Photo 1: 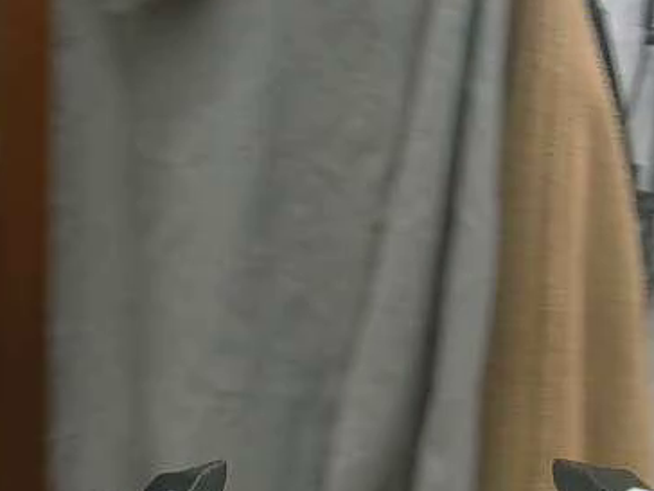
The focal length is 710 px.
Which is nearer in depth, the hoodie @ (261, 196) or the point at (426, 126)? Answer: point at (426, 126)
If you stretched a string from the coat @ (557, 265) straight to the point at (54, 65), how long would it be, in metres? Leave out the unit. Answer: 0.271
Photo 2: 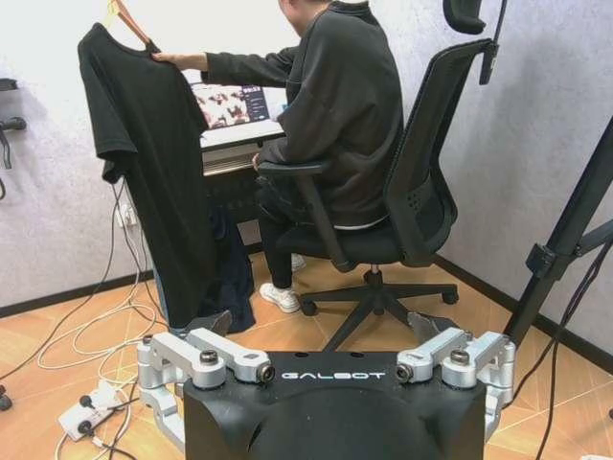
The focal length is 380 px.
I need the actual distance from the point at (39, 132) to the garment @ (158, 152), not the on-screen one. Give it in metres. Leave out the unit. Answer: 1.372
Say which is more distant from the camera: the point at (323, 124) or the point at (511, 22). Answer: point at (511, 22)
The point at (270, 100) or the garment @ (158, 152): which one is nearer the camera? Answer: garment @ (158, 152)
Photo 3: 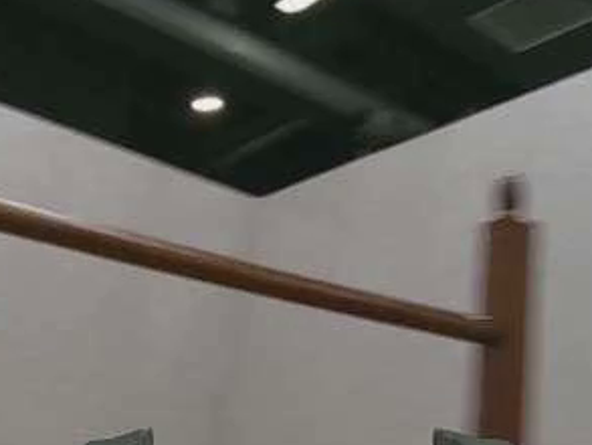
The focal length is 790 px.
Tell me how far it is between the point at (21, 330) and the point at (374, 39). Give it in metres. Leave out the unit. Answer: 2.435
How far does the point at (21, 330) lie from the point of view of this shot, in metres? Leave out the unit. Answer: 1.601
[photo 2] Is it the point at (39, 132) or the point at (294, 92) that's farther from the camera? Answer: point at (39, 132)
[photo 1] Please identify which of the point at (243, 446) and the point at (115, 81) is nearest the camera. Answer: point at (243, 446)
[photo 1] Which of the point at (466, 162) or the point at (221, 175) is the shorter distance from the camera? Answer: point at (466, 162)
